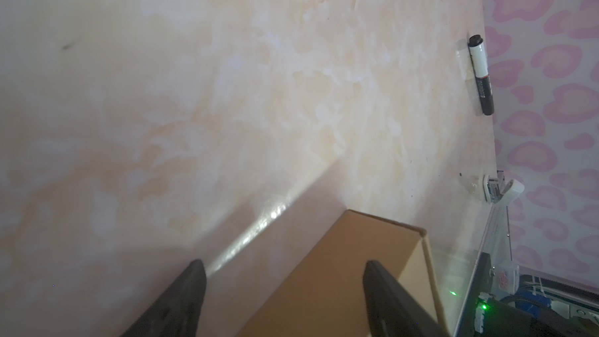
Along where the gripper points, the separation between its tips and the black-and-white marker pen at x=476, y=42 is 29.3 cm.
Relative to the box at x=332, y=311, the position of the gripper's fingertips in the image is higher.
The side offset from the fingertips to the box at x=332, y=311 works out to 2.4 cm right.
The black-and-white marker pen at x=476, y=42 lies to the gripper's right.
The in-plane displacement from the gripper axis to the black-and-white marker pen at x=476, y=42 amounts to 29.0 cm right and 6.8 cm up.
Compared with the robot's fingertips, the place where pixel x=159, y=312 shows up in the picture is lower.
